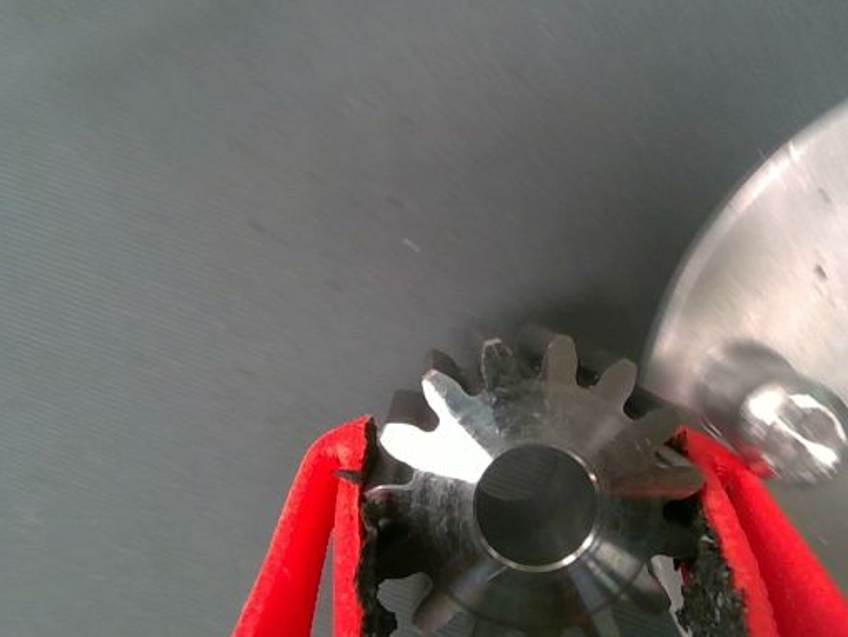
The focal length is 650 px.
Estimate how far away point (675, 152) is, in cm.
11.7
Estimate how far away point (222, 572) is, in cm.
13.3
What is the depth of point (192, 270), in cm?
12.9
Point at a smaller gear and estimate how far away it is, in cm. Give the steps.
Position in the image: (535, 504)
Edges: (374, 478), (669, 520)
Apparent size = sqrt((669 - 374)^2 + (520 - 478)^2) = 298 px
True size: about 3.7 cm
Distance from the camera = focal length * true size / apparent size = 650 * 3.7 / 298 = 8.1 cm
